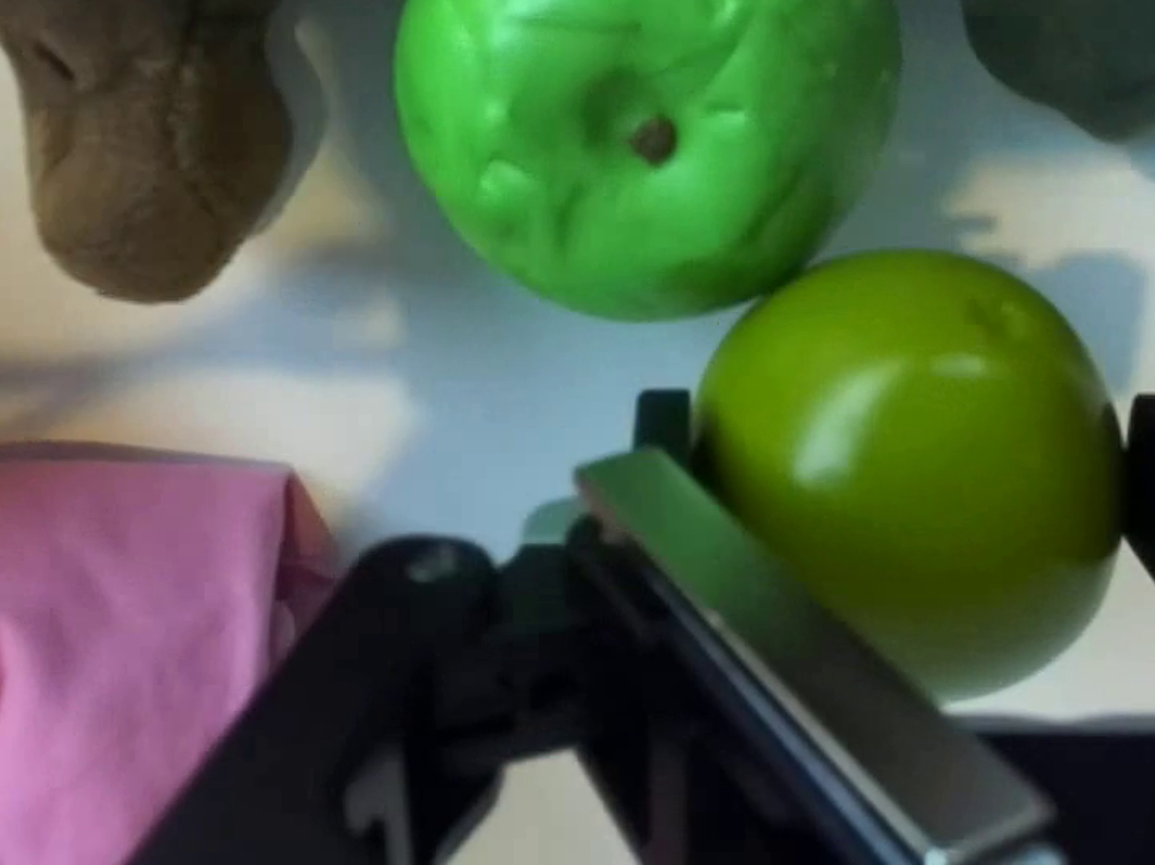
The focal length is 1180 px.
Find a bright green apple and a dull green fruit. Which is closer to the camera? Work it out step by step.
Bright green apple: pixel (645, 52), depth ≈ 16.7 cm
Dull green fruit: pixel (912, 463), depth ≈ 14.5 cm
Compare the depths: 14.5 < 16.7
Answer: dull green fruit
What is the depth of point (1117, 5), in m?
0.194
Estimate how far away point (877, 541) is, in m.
0.146
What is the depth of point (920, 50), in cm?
22.3
